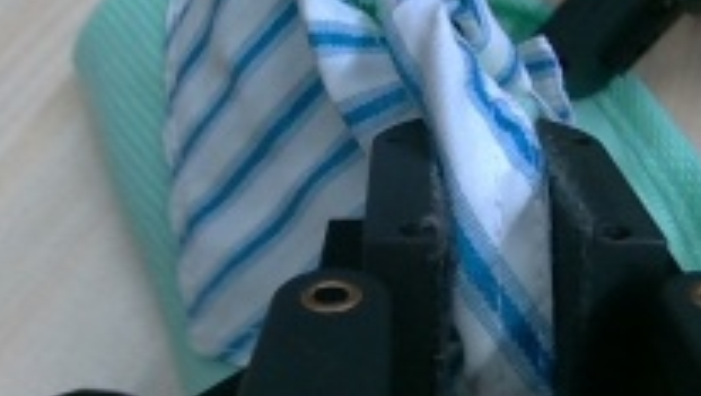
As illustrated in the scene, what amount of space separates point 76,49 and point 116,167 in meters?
0.042

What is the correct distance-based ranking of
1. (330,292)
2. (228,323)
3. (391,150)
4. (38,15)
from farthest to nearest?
(38,15)
(228,323)
(391,150)
(330,292)

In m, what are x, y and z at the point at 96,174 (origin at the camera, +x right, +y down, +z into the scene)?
(-0.064, -0.007, 0.195)

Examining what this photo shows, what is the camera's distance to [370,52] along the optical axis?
0.336 ft

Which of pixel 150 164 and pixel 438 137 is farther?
pixel 150 164

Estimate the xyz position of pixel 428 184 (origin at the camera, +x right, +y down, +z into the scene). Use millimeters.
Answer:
(9, -2, 86)

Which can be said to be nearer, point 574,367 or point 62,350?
point 574,367

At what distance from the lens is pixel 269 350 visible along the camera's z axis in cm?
6.5

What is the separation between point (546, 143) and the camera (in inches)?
3.69

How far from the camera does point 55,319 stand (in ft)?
0.578

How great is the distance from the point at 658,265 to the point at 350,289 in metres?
0.032

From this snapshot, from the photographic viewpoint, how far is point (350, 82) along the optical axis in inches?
4.00

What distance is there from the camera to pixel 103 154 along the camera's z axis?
0.197 metres

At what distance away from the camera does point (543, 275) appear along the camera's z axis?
8.8 cm

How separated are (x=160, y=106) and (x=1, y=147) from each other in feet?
0.141

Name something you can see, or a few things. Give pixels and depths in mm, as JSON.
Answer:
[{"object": "blue-and-white striped cloth", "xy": [323, 52], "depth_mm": 101}]

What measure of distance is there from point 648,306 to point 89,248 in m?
0.145

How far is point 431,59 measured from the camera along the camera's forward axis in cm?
9.2
